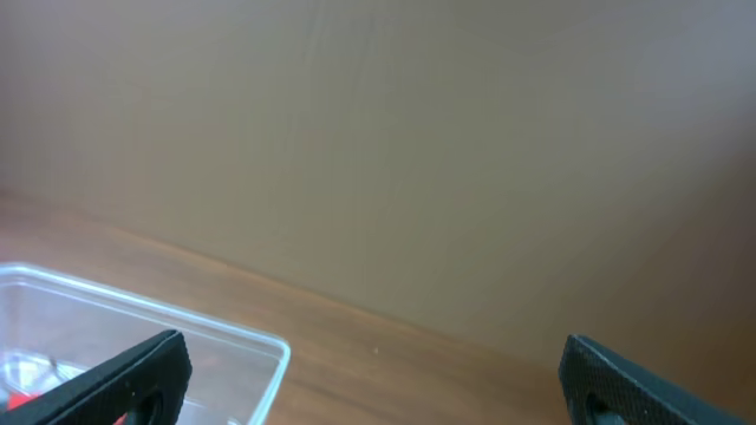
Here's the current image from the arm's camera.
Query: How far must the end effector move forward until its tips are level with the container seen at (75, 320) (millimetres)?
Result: ~236 millimetres.
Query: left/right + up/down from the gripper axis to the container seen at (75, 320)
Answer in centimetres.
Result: Left by 31.1 centimetres and down by 19.5 centimetres.
